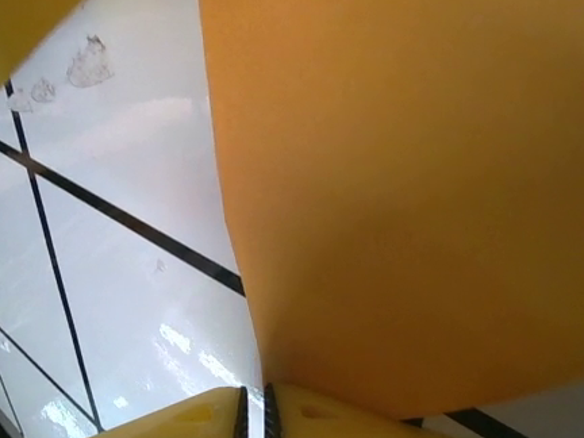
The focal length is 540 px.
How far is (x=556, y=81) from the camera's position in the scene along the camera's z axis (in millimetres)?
47

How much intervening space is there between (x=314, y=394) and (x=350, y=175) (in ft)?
0.127

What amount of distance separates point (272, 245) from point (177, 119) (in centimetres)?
2.4

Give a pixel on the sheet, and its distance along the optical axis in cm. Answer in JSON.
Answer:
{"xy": [422, 157], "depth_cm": 5.8}

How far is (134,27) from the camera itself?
78 millimetres

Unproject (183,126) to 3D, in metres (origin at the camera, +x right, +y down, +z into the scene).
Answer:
(-0.017, -0.014, 0.080)

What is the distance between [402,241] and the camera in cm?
6.5

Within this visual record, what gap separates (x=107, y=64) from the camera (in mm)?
86

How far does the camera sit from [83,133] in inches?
3.97

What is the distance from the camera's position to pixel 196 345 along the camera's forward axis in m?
0.108

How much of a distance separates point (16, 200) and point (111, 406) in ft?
0.226

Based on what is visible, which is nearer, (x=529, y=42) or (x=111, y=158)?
(x=529, y=42)

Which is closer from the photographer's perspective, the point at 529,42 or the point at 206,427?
the point at 529,42

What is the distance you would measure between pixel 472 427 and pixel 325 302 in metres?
0.025

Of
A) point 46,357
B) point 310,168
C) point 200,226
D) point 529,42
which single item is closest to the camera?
point 529,42

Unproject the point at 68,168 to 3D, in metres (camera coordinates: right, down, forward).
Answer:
(-0.048, -0.011, 0.111)

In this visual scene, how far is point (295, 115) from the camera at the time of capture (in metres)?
0.066

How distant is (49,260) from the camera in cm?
14.1
